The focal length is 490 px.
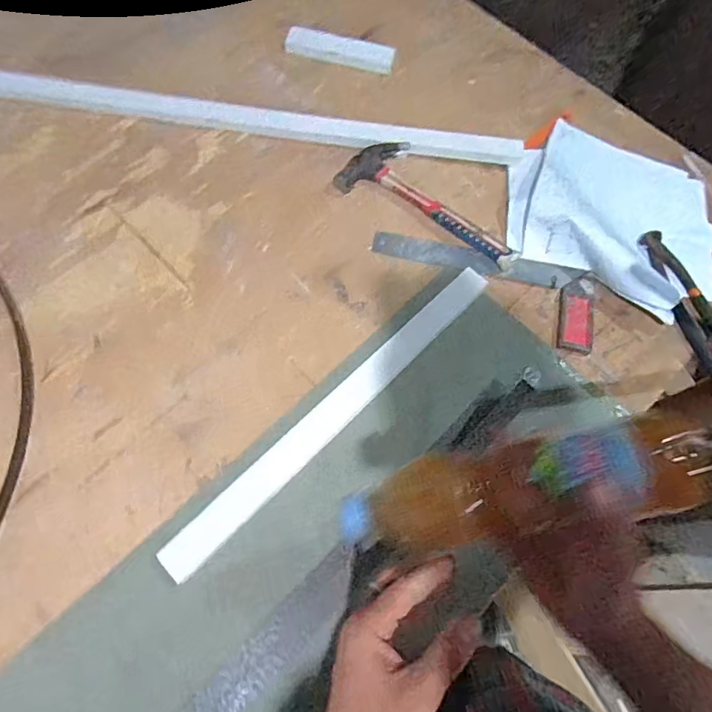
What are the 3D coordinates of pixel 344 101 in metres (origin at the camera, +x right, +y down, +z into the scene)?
(-0.018, -0.395, 0.758)

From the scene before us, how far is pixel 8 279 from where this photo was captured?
627 millimetres

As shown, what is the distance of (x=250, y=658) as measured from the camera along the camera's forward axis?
1.592ft

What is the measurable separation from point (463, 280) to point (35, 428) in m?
0.545

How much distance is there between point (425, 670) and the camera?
31.5 cm

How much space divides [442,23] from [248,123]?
1.202 feet

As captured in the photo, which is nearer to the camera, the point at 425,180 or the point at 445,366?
the point at 445,366

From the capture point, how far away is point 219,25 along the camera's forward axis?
793mm

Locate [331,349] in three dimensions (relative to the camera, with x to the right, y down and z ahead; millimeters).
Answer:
(-31, -8, 617)

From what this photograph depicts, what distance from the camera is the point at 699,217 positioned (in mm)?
691

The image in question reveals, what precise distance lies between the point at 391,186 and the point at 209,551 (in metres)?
0.521

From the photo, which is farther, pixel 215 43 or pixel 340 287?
pixel 215 43

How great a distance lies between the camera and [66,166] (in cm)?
71.0

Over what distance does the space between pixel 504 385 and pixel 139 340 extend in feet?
1.505

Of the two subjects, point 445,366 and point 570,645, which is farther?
point 445,366

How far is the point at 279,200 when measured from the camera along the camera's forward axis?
0.696 m

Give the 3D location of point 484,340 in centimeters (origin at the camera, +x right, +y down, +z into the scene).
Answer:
(16.0, -2.0, 61.0)

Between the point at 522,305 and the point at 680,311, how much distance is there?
0.202 meters

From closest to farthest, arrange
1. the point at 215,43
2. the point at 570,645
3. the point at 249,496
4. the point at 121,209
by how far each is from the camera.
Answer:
the point at 570,645
the point at 249,496
the point at 121,209
the point at 215,43

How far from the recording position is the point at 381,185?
69.8 cm

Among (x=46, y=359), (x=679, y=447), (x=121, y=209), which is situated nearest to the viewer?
(x=46, y=359)

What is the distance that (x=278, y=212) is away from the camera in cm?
69.1

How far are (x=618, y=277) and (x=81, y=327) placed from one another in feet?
2.248
